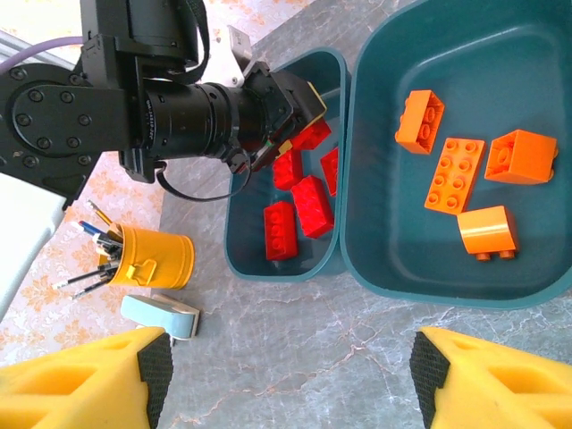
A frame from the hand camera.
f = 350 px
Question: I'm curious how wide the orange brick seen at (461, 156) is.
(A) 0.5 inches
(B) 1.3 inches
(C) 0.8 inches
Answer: B

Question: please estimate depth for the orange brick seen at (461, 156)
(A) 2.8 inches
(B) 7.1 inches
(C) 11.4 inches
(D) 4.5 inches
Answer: C

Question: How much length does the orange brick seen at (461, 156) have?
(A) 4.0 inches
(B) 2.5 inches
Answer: B

